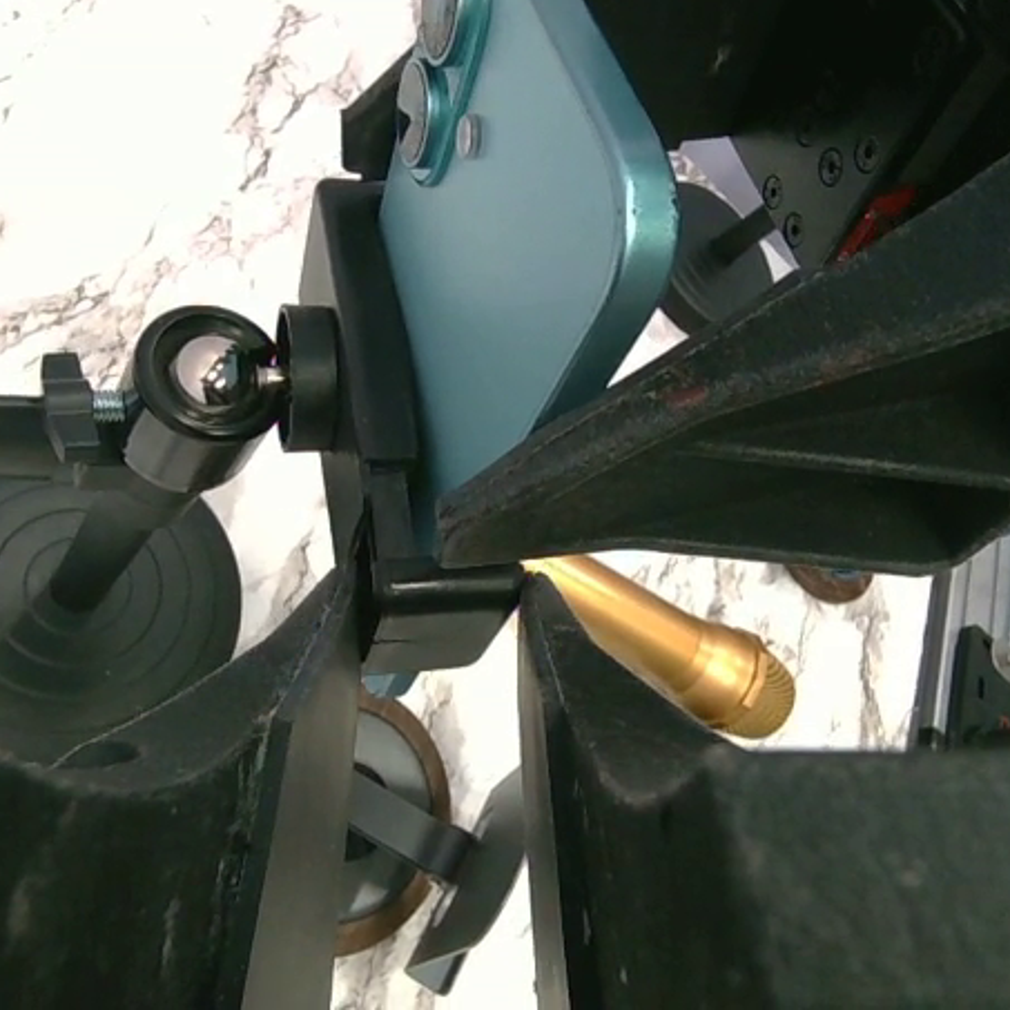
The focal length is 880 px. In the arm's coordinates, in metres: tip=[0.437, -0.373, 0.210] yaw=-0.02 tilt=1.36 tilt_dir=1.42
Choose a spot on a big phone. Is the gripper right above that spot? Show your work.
Big phone: pixel (529, 190)
Spot straight below the gripper: (441, 595)
Error right in the image ≈ -0.022 m (measured in the arm's xy plane; from this camera angle, the point appears right of the landing spot)
Error up in the image ≈ 0.030 m
Image right, in the arm's axes = (cos(yaw), sin(yaw)) = (cos(-0.02), sin(-0.02)) = (1.000, -0.020)
Image up, in the arm's axes = (-sin(yaw), cos(yaw)) = (0.020, 1.000)
Move = error right × image right + error up × image up = -0.022 × (1.000, -0.020) + 0.030 × (0.020, 1.000) = (-0.021, 0.030) m
New position = tip + move = (0.437, -0.373) + (-0.021, 0.030) = (0.416, -0.343) m
Length of the move = √((-0.021)² + 0.030²) = 0.037 m
Lined up (within 0.02 m)? 0.037 ≥ 0.02, so no
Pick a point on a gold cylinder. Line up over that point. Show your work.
Gold cylinder: pixel (712, 669)
Spot straight below the gripper: (441, 595)
Error right in the image ≈ 0.219 m
Error up in the image ≈ 0.047 m (measured in the arm's xy plane; from this camera angle, the point appears below the landing spot)
Image right, in the arm's axes = (cos(yaw), sin(yaw)) = (cos(-0.02), sin(-0.02)) = (1.000, -0.020)
Image up, in the arm's axes = (-sin(yaw), cos(yaw)) = (0.020, 1.000)
Move = error right × image right + error up × image up = 0.219 × (1.000, -0.020) + 0.047 × (0.020, 1.000) = (0.220, 0.043) m
New position = tip + move = (0.437, -0.373) + (0.220, 0.043) = (0.657, -0.330) m
Length of the move = √(0.220² + 0.043²) = 0.224 m
Lined up before moving (within 0.02 m)? 0.224 ≥ 0.02, so no
